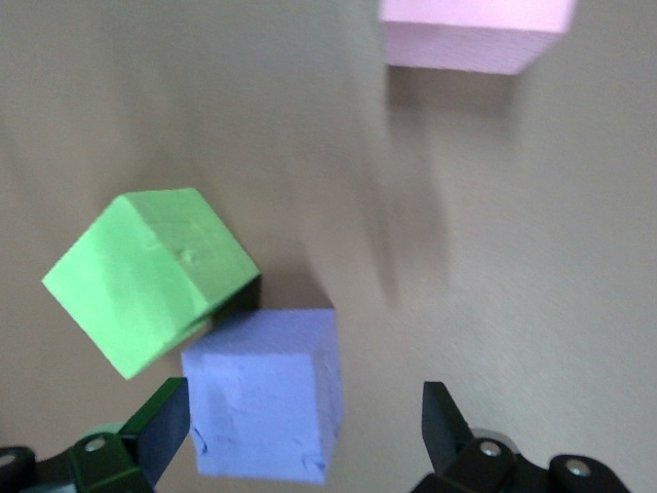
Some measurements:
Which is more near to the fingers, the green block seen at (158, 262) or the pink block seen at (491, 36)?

The green block

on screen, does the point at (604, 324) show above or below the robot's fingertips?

Above

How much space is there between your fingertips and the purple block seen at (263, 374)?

2.1 centimeters

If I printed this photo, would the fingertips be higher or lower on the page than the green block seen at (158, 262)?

Lower

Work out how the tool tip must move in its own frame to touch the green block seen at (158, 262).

6.2 centimeters left, 5.7 centimeters up, 0.5 centimeters forward

